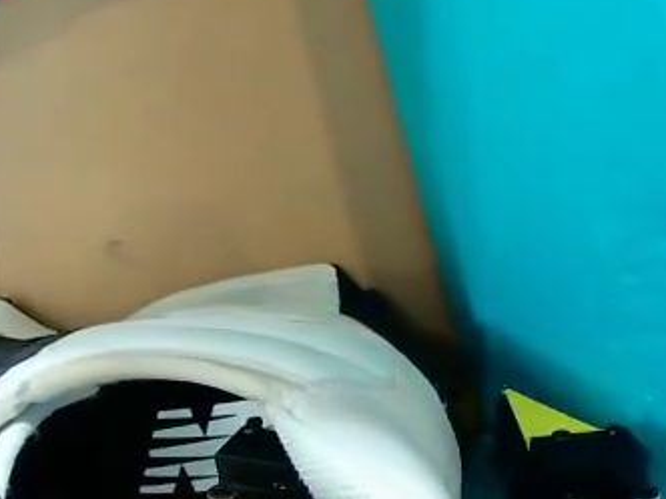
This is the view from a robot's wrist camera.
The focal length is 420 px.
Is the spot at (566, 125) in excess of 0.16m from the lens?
no
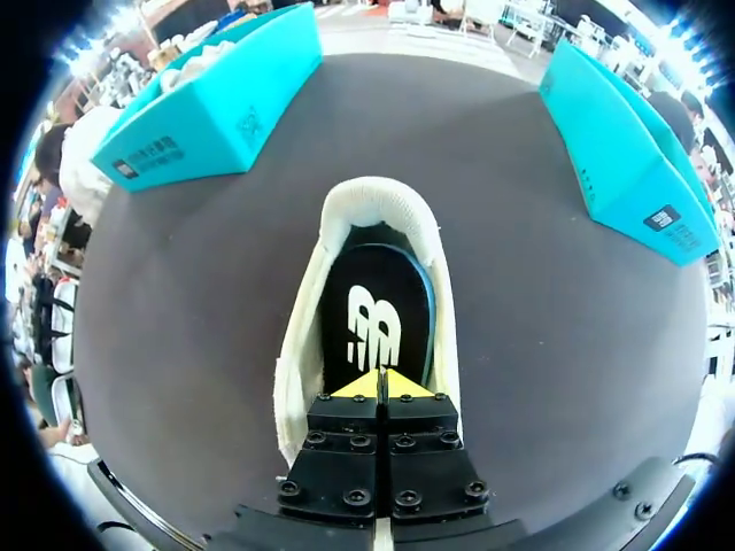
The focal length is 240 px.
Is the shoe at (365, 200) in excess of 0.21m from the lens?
no
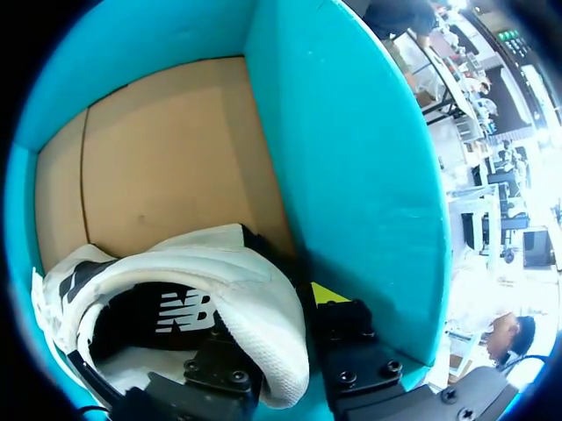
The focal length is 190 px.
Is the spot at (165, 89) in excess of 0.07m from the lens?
yes
